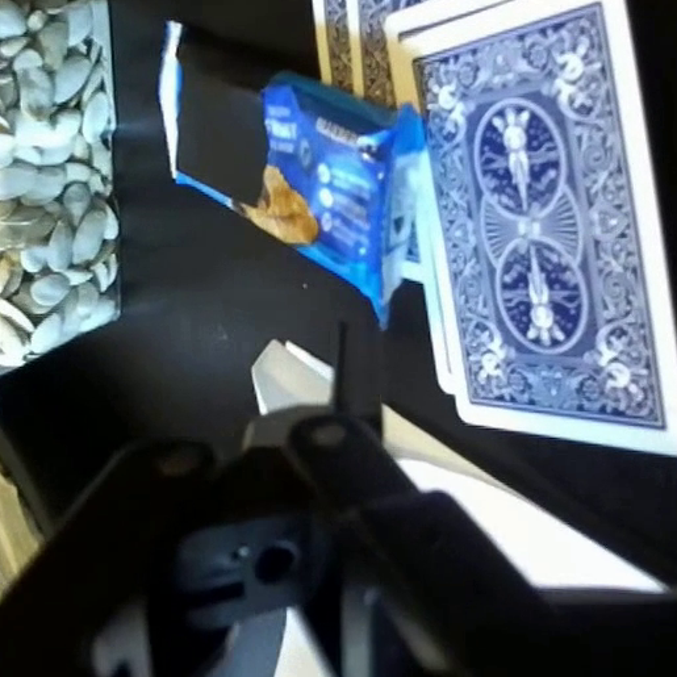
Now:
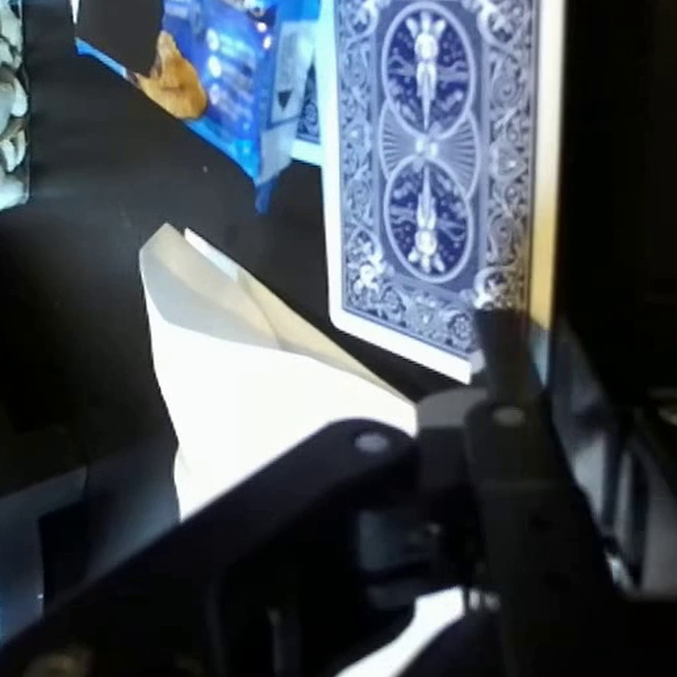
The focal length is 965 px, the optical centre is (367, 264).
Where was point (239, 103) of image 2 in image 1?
[354, 230]
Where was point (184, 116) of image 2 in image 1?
[295, 242]
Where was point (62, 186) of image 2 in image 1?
[151, 301]
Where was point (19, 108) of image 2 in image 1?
[110, 232]
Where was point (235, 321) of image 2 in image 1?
hidden
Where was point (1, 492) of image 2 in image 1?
hidden
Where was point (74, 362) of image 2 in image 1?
hidden
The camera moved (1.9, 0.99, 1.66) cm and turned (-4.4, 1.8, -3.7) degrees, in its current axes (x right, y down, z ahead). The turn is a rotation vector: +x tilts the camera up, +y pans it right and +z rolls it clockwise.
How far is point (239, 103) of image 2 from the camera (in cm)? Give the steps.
Same point in image 1: (354, 230)
Lens distortion: small
With the camera's turn undone = (354, 230) rotated by (4.4, -1.8, 3.7) degrees = (328, 154)
Shift in x = 328 − 239 = 89 px
Pixels from centre = 328 − 367 = -39 px
Depth = (focal length × move right − pixels from centre × move ahead) ÷ shift = (965 × 1.9 − (-39) × 1.66) ÷ 89 = (1833.5 − (-64.74)) ÷ 89 = 1898.24 ÷ 89 = 21.3 cm
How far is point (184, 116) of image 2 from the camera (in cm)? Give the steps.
Same point in image 1: (295, 242)
Lens distortion: small
With the camera's turn undone = (295, 242) rotated by (4.4, -1.8, 3.7) degrees = (268, 162)
Shift in x = 268 − 184 = 84 px
Pixels from centre = 268 − 367 = -99 px
Depth = (focal length × move right − pixels from centre × move ahead) ÷ shift = (965 × 1.9 − (-99) × 1.66) ÷ 84 = (1833.5 − (-164.34)) ÷ 84 = 1997.84 ÷ 84 = 23.8 cm
